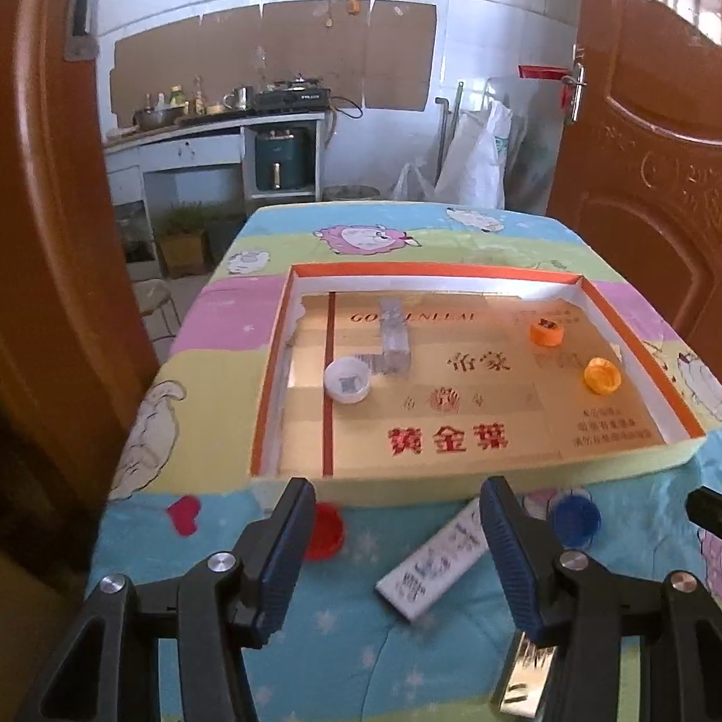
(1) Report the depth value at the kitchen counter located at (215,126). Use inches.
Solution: 46.4
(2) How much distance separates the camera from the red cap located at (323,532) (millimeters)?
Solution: 183
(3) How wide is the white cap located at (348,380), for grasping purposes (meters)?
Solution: 0.029
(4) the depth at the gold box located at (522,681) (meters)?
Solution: 0.125
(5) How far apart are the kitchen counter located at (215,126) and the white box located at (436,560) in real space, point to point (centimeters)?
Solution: 168.8
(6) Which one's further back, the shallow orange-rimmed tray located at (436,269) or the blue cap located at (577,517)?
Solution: shallow orange-rimmed tray
